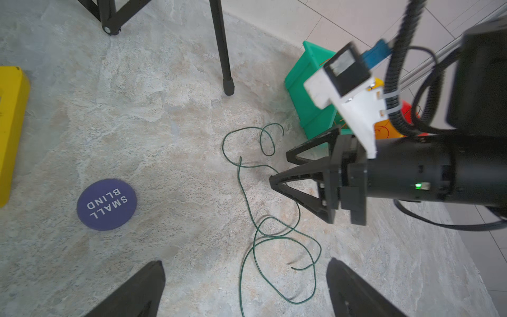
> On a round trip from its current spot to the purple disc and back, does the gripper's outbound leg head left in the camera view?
Yes
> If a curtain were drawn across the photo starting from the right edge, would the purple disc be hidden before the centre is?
No
